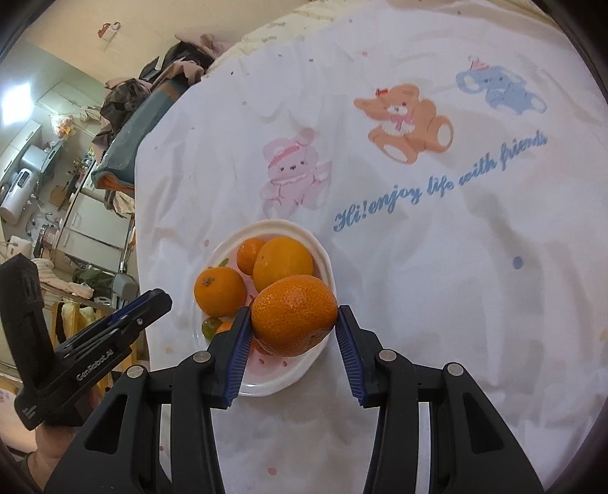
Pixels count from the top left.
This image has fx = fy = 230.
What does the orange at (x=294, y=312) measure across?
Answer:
4.3 cm
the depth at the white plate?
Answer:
21.1 cm
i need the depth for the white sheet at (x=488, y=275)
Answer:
13.6 cm
